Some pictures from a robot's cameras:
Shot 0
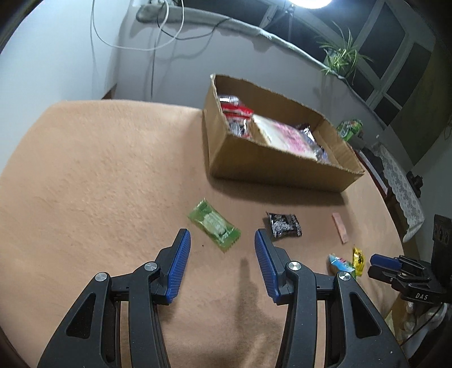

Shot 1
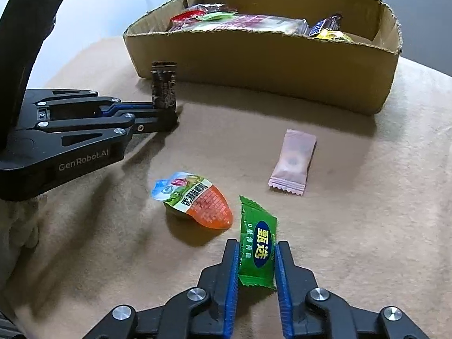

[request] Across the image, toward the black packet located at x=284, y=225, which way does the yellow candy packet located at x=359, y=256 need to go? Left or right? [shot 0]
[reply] left
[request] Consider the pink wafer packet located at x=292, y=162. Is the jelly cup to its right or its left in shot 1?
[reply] left
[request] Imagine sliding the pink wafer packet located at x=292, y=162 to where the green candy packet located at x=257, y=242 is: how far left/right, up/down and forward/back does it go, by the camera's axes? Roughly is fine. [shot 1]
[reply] left 23 millimeters, then down 42 millimeters, then back 43 millimeters
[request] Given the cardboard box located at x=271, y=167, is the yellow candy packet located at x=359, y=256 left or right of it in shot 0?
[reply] right
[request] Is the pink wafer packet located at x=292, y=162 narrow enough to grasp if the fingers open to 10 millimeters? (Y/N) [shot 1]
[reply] N
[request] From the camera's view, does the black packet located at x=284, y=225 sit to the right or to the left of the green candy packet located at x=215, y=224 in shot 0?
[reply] right
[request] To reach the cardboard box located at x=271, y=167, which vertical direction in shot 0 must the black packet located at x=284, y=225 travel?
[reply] up
